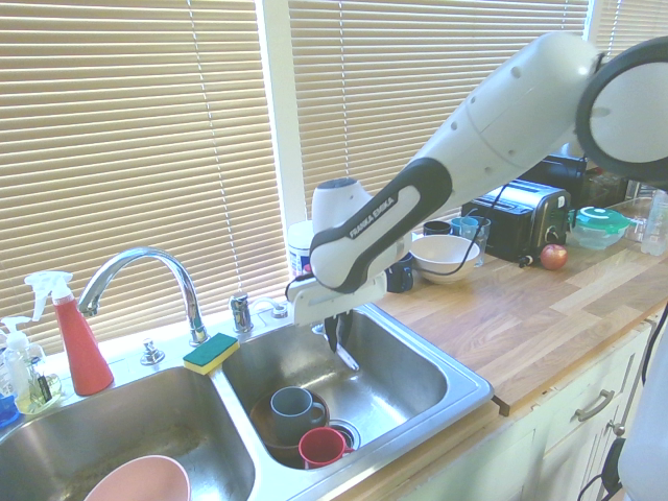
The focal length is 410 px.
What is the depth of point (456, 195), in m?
0.48
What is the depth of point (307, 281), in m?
0.74
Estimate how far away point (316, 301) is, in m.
0.75
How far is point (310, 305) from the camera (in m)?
0.75
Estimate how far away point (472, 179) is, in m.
0.47
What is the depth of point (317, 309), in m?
0.76
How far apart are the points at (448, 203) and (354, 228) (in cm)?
12.5
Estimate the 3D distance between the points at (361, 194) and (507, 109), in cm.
28.5
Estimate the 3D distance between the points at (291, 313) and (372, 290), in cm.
16.7
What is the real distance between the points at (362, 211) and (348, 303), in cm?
29.7
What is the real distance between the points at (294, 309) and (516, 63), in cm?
50.2
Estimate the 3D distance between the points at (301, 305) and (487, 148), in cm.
42.2
